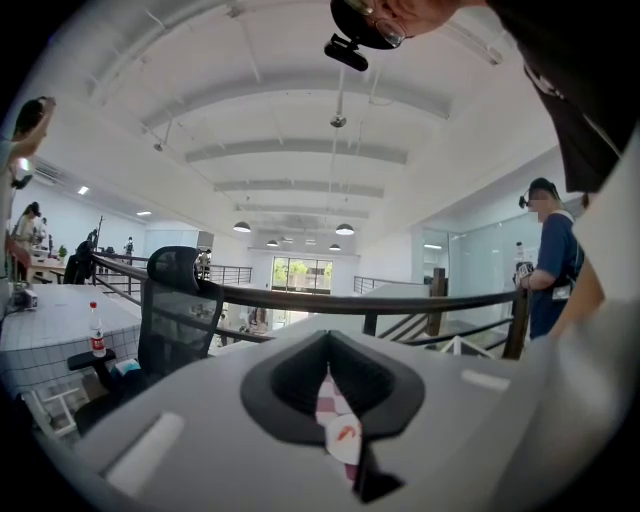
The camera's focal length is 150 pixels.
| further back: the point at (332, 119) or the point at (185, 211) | point at (185, 211) |
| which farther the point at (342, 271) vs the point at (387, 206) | point at (342, 271) |
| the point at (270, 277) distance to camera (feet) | 17.3 |
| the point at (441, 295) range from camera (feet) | 6.6 |
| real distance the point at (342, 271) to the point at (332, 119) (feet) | 15.1 |
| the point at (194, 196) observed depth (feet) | 10.7 |
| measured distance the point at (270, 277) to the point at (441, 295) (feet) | 16.4 |
